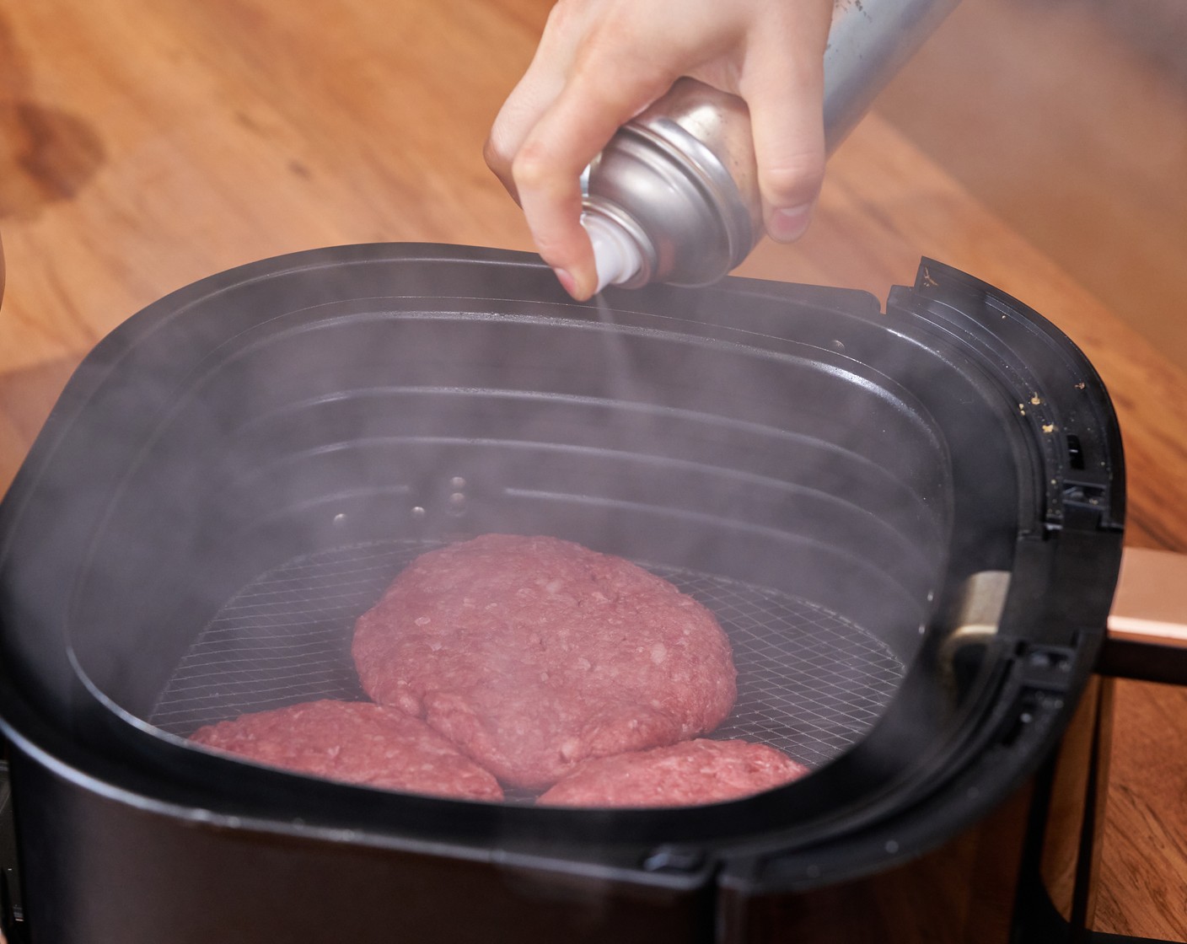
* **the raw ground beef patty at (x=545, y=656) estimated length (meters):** 0.111
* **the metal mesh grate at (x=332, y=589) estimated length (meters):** 0.210
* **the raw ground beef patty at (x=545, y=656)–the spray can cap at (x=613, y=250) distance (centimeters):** 12.6
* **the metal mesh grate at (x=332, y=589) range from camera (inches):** 23.0
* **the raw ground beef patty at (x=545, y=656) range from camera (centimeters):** 55.0
